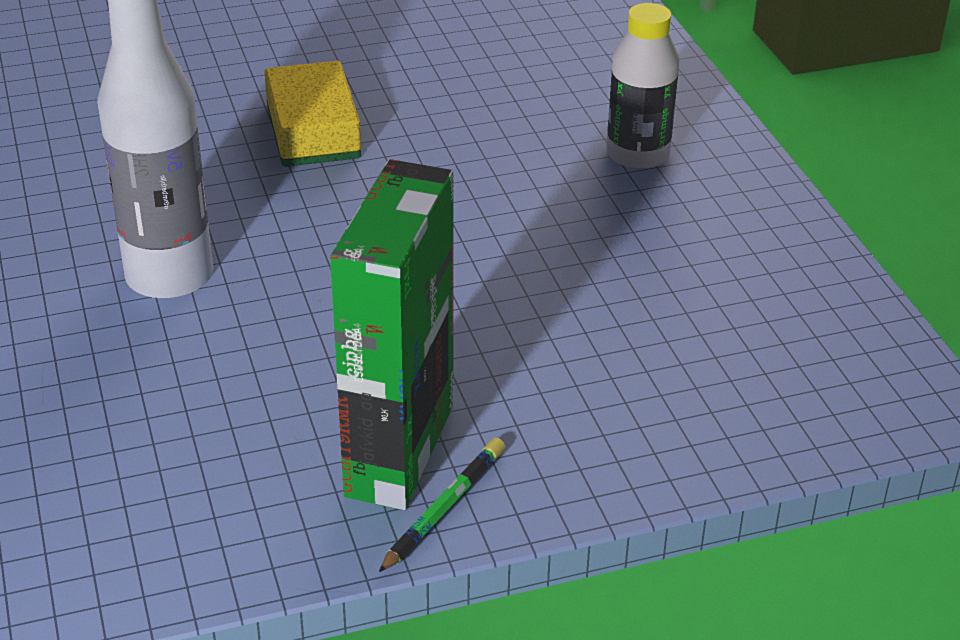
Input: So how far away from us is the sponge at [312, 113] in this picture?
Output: Somewhere near 122.5 centimeters.
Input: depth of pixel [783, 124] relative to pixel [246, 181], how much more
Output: The gap is 149.1 centimeters.
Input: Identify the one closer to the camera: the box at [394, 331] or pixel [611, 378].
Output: That would be the box at [394, 331].
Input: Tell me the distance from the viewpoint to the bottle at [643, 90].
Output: Looks like 119.1 centimeters.
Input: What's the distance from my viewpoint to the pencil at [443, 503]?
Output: It's 94.6 centimeters away.
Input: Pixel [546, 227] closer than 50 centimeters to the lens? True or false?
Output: False
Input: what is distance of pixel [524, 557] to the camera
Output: 92.8 centimeters, roughly.
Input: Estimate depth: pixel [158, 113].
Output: Its depth is about 101.9 centimeters.
